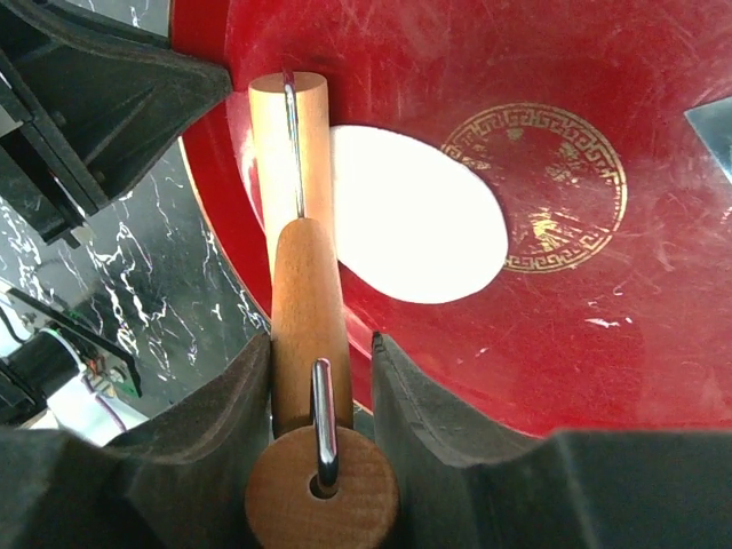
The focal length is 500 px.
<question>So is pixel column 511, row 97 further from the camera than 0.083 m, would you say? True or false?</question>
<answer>true</answer>
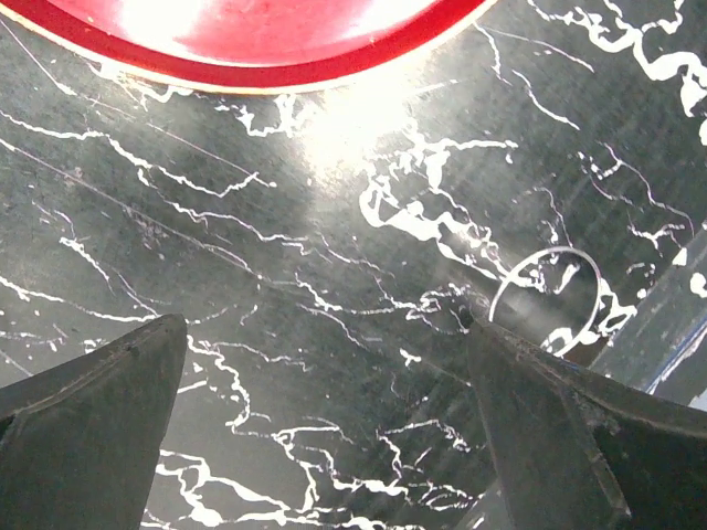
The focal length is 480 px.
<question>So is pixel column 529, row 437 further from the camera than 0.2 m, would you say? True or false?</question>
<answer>false</answer>
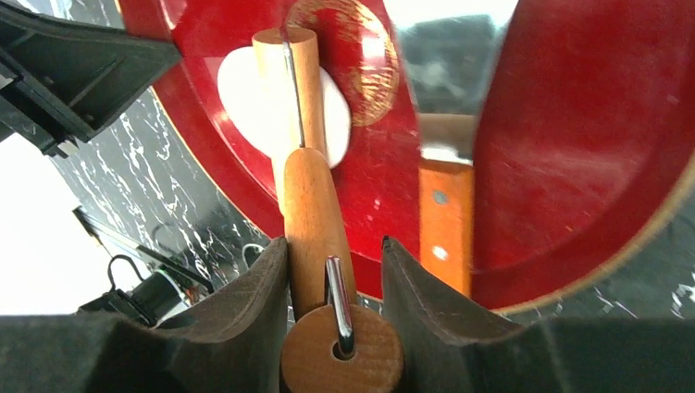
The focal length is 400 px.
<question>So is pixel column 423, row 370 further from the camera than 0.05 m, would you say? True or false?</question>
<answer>true</answer>
